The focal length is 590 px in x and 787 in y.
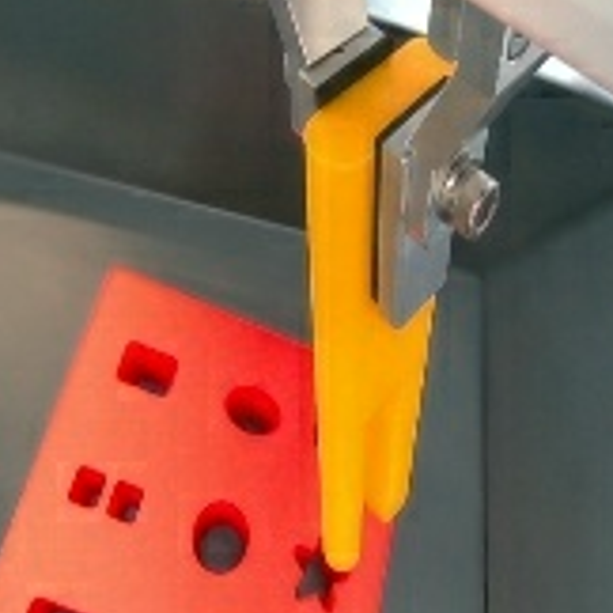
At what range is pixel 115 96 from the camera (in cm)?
47.3

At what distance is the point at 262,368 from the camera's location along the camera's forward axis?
421mm

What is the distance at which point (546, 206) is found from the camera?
48.7 cm

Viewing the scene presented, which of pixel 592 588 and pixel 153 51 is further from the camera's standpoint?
pixel 153 51

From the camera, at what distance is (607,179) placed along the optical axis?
46.5cm

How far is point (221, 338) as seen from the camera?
0.42 m

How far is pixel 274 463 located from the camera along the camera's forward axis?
0.40m

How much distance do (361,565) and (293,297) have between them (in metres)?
0.19

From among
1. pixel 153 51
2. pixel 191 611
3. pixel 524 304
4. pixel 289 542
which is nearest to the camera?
pixel 191 611

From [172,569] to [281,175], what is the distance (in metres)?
0.25

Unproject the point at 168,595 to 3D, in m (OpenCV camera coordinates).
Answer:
(-0.084, 0.133, 0.357)

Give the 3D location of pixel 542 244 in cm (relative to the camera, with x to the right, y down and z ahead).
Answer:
(20.6, -4.1, 50.5)

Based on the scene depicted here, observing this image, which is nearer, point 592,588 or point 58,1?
point 592,588

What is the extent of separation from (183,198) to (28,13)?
0.15m

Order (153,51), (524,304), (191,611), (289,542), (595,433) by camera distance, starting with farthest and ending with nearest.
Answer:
(524,304)
(153,51)
(595,433)
(289,542)
(191,611)

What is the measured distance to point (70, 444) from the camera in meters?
0.38

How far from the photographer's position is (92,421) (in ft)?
1.28

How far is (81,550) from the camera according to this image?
0.36m

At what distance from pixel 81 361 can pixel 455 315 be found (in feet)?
1.00

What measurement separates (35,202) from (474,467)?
0.39 meters

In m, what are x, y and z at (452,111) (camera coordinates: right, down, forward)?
(0.028, -0.028, 0.115)

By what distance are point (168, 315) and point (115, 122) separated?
139 millimetres

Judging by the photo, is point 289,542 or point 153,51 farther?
point 153,51
